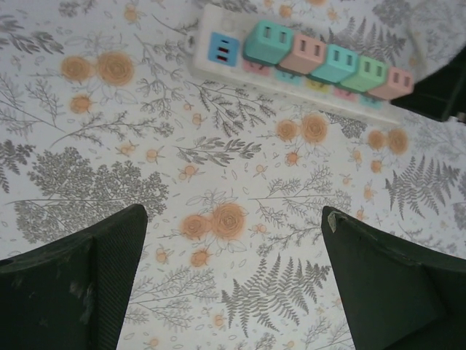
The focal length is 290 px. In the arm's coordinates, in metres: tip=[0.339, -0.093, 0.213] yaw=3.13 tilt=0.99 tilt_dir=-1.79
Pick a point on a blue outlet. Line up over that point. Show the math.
Blue outlet: pixel (223, 47)
Where the gripper would land: (183, 205)
Gap right in the picture ≈ 0.038 m
Gap up in the picture ≈ 0.182 m
Picture right, in the arm's axes = (cos(yaw), sin(yaw)) = (cos(3.13), sin(3.13)) = (-1.000, 0.012)
Picture up, in the arm's axes = (-sin(yaw), cos(yaw)) = (-0.012, -1.000)
Move = gap right × picture right + gap up × picture up = 0.038 × (-1.000, 0.012) + 0.182 × (-0.012, -1.000) = (-0.040, -0.182) m
New position = tip + move = (0.339, -0.093) + (-0.040, -0.182) = (0.299, -0.275) m
Distance to move = √((-0.040)² + (-0.182)²) = 0.186 m
Already lined up (within 0.02 m)? 0.186 ≥ 0.02, so no
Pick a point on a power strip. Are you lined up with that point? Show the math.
Power strip: pixel (230, 27)
Where the gripper would land: (183, 205)
Gap right in the picture ≈ 0.046 m
Gap up in the picture ≈ 0.210 m
Picture right, in the arm's axes = (cos(yaw), sin(yaw)) = (cos(3.13), sin(3.13)) = (-1.000, 0.012)
Picture up, in the arm's axes = (-sin(yaw), cos(yaw)) = (-0.012, -1.000)
Move = gap right × picture right + gap up × picture up = 0.046 × (-1.000, 0.012) + 0.210 × (-0.012, -1.000) = (-0.049, -0.209) m
New position = tip + move = (0.339, -0.093) + (-0.049, -0.209) = (0.290, -0.302) m
Distance to move = √((-0.049)² + (-0.209)²) = 0.215 m
Lined up (within 0.02 m)? 0.215 ≥ 0.02, so no
